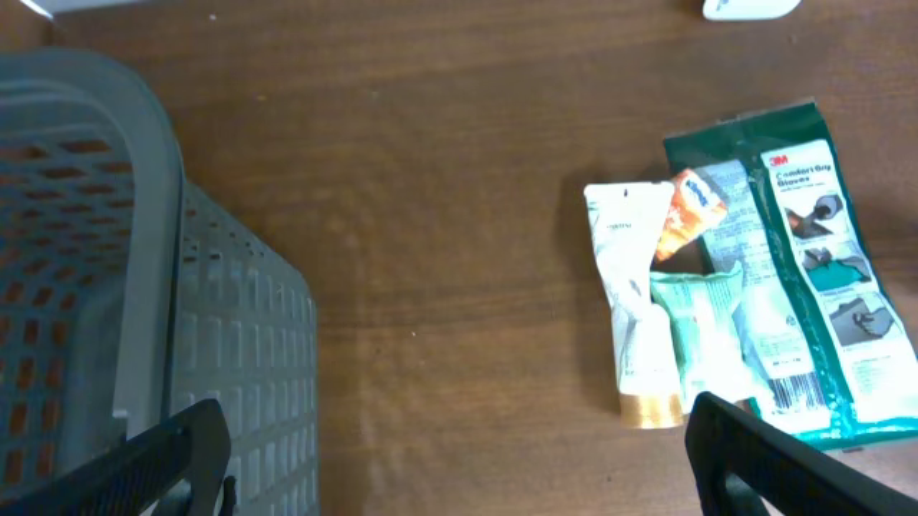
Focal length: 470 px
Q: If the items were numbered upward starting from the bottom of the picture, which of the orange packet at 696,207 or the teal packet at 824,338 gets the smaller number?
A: the teal packet
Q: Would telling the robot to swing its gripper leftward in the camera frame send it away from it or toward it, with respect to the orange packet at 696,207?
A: away from it
